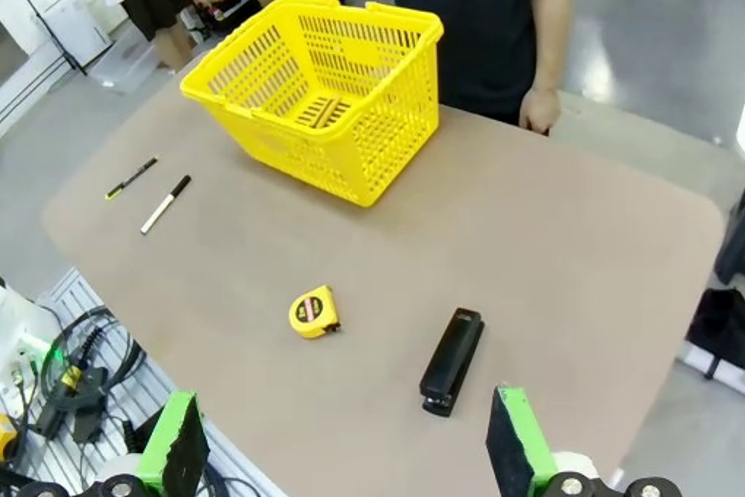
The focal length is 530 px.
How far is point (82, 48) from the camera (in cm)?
366.6
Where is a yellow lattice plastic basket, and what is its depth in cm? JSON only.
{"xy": [320, 86], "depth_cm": 94.7}
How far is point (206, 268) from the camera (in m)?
0.803
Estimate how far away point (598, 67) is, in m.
2.082
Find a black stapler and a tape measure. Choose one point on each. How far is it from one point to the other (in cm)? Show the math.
Black stapler: pixel (447, 369), depth ~ 54.4 cm
Tape measure: pixel (314, 316), depth ~ 65.8 cm
Offset across the image ~ 15.1 cm
Depth offset = 65.8 - 54.4 = 11.4 cm
Straight-line distance = sqrt(offset across the image**2 + depth offset**2) = sqrt(15.1**2 + 11.4**2) = 18.9 cm
